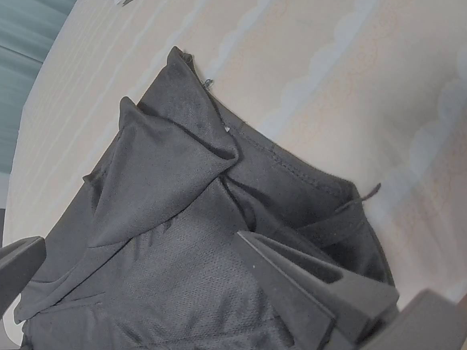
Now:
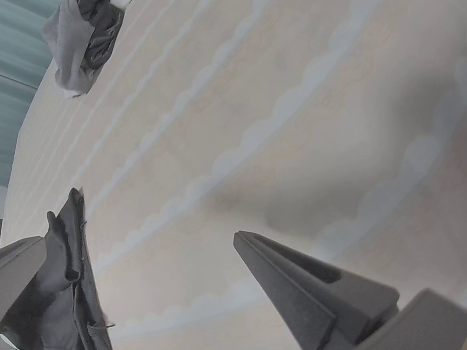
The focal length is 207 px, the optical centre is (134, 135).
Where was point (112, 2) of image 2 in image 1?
out of view
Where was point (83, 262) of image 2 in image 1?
[229, 133]
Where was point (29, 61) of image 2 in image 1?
[36, 31]
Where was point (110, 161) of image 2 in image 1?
out of view
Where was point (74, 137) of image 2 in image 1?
[142, 25]
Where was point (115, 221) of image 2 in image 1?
[295, 30]
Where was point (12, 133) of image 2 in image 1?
[14, 113]
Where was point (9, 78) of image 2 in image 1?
[13, 50]
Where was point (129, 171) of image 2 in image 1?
out of view
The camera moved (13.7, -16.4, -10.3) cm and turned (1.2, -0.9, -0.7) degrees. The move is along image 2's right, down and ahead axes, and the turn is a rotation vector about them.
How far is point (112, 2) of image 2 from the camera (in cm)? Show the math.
Match in image 1: out of view, so can't triangulate
Depth by eye ≈ 40.1 cm
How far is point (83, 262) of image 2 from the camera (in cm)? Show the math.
Match in image 1: (229, 133)
Lens distortion: too large to triangulate
Depth by eye ≈ 24.1 cm
